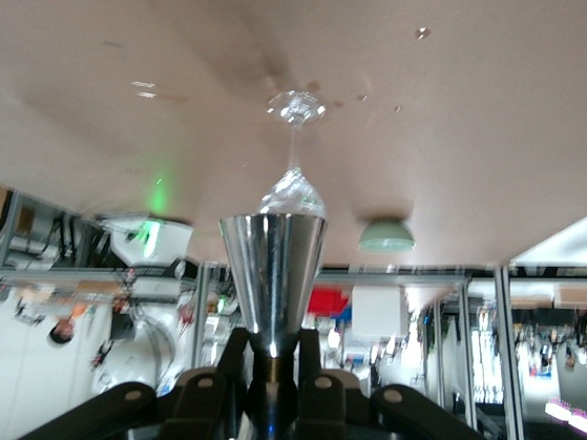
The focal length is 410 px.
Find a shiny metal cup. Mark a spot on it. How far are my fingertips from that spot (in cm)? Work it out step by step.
Where the fingertips would meet: pixel (273, 367), depth ≈ 16.4 cm
Shiny metal cup: pixel (273, 250), depth ≈ 13.6 cm
Ahead = object depth - fingertip depth = 13.6 - 16.4 = -2.8 cm
Right of the fingertips ≈ 0.2 cm
Down from the fingertips ≈ -5.0 cm
Straight-line distance = sqrt(ahead^2 + right^2 + down^2) = sqrt((-2.8)^2 + 0.2^2 + (-5.0)^2) = 5.7 cm
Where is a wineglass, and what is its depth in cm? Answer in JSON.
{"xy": [294, 108], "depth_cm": 48.6}
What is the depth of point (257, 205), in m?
0.884
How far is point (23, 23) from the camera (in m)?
0.361
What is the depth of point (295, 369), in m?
0.141
